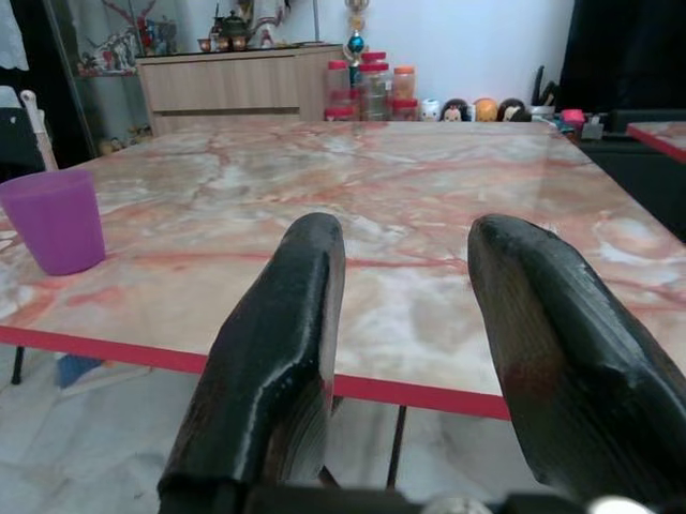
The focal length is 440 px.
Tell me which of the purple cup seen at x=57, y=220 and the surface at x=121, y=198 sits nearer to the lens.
the purple cup seen at x=57, y=220
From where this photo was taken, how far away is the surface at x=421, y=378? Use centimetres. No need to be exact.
approx. 25 centimetres
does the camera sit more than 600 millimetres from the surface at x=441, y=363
no
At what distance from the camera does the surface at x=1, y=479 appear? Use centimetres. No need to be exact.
approx. 100 centimetres
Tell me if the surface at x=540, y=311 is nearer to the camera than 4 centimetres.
no
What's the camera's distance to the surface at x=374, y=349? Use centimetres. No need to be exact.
approx. 27 centimetres
